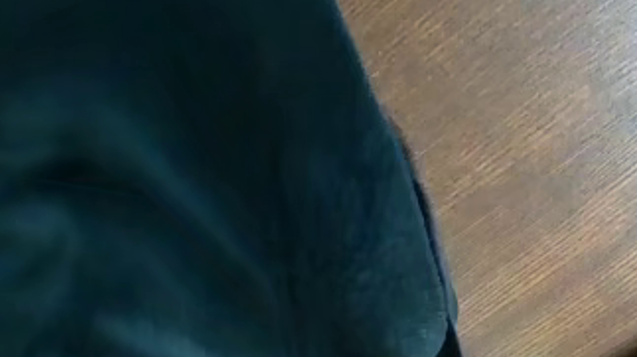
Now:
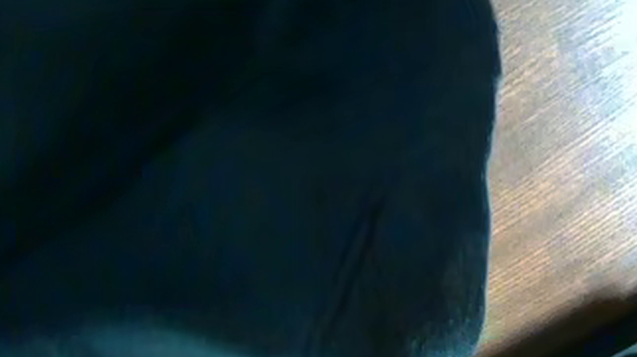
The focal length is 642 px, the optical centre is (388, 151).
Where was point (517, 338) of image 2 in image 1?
out of view
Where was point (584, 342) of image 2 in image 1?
out of view
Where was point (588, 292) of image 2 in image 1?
out of view
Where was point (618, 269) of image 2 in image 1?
out of view
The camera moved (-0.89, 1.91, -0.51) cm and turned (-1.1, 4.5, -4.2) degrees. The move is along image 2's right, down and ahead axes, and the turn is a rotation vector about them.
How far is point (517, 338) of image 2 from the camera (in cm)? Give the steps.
Same point in image 1: out of view, so can't triangulate
Estimated depth ≈ 34.5 cm
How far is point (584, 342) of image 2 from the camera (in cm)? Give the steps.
Same point in image 1: out of view, so can't triangulate
Estimated depth ≈ 34.1 cm
